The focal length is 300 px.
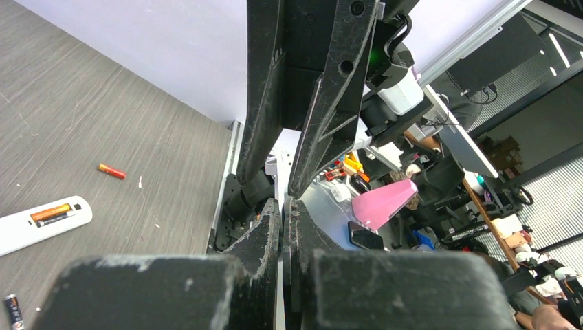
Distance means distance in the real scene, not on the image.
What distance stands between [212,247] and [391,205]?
601mm

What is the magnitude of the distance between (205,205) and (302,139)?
482mm

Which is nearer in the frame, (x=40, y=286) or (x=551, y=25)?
(x=40, y=286)

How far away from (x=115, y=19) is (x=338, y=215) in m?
0.76

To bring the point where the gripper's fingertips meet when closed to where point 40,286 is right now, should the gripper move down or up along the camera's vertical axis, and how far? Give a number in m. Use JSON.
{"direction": "down", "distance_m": 0.131}

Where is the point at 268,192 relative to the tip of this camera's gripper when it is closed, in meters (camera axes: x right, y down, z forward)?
(-0.039, 0.031, 0.394)

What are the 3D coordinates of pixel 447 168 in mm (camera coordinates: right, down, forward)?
(1403, 21, 2664)

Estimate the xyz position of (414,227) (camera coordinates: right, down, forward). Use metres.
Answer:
(1.256, 0.633, 3.016)

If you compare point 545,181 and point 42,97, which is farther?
point 545,181

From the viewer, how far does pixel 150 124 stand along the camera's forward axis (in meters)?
0.64

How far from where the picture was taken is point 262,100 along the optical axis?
0.580 ft

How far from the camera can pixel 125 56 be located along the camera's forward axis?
68.9cm

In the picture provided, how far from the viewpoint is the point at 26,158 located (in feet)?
1.43

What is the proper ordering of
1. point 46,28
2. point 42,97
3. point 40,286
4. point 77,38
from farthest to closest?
point 77,38 → point 46,28 → point 42,97 → point 40,286

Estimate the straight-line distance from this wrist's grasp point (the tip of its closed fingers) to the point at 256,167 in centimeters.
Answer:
4.2

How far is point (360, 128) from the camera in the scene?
548mm

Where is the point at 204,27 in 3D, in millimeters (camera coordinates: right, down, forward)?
(-197, -312, 668)

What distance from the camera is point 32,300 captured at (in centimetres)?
35.1

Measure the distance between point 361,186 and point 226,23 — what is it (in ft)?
2.23

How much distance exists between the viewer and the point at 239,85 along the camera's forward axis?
770 millimetres

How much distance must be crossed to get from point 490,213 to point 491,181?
468 mm

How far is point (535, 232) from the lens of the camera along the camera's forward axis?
11.051 ft

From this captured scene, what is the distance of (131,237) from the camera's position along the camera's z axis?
470 millimetres

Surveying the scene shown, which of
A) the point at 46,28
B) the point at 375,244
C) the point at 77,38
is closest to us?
the point at 46,28

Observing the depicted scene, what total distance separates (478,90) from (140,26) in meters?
0.92

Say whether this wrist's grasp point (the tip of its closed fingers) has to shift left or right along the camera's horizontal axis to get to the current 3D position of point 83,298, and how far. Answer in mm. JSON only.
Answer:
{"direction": "left", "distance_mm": 18}

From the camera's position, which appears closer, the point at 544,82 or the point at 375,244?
the point at 375,244
